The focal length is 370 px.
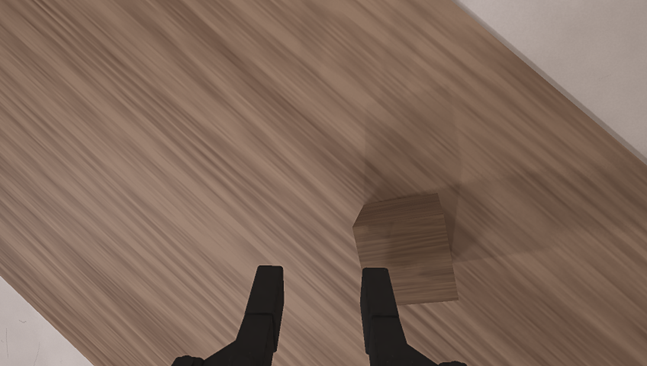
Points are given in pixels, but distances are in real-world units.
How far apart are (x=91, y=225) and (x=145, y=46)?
0.399ft

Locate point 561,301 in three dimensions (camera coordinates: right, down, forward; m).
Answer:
(0.117, 0.059, 0.180)

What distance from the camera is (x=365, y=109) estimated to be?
7.24 inches

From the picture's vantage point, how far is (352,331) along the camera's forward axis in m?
0.211

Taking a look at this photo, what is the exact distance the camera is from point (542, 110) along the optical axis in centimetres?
16.6

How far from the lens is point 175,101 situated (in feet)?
0.682

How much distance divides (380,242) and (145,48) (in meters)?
0.168

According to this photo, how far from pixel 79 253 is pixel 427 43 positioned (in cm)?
25.4

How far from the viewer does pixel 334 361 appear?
0.217 metres

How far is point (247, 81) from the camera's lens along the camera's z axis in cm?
19.6

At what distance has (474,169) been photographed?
0.582 ft

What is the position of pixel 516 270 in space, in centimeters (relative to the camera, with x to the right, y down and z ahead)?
(9.6, 4.4, 18.2)

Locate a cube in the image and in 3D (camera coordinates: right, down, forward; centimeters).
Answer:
[408,248], at (3.6, 2.7, 15.4)

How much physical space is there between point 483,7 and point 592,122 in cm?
7.1

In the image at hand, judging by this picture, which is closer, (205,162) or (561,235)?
(561,235)

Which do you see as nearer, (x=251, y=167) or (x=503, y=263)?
(x=503, y=263)

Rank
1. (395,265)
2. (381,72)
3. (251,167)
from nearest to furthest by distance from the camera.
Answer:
(395,265) < (381,72) < (251,167)

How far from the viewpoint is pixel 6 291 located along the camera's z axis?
275mm
